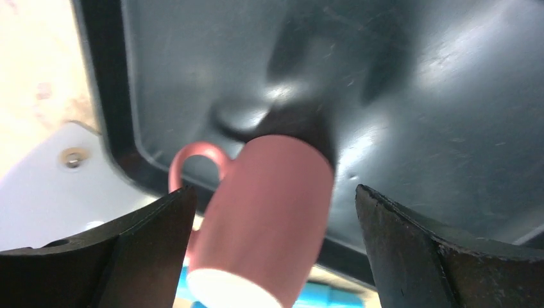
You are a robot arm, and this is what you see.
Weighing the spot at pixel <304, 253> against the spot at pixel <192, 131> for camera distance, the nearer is the spot at pixel <304, 253>.
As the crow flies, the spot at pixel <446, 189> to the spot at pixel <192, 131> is 19.4 centimetres.
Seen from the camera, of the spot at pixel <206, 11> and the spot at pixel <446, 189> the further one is the spot at pixel <446, 189>.
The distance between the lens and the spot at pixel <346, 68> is 16.0 centimetres.
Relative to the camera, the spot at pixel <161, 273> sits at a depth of 10.2 centimetres.
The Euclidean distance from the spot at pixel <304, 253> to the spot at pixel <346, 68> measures 10.8 centimetres.
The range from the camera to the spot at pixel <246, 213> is 15.2 centimetres.
